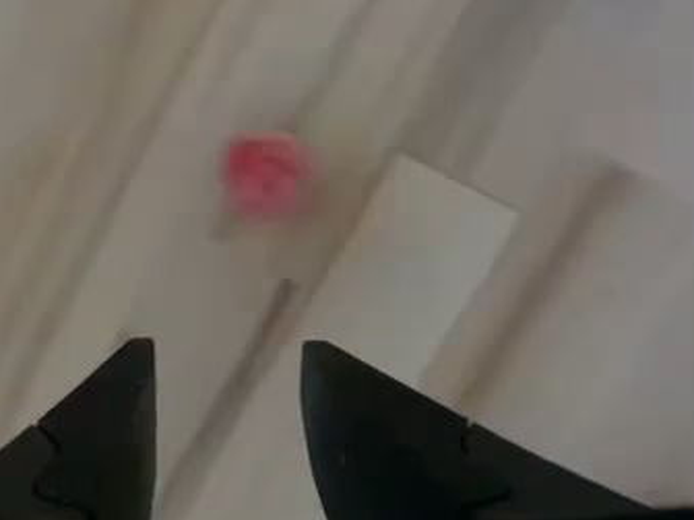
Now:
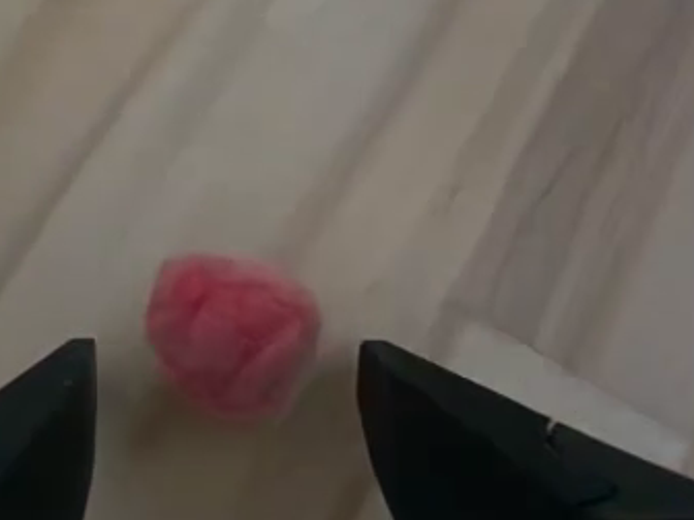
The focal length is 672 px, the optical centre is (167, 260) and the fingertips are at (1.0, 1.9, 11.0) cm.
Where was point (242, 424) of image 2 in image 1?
[270, 221]
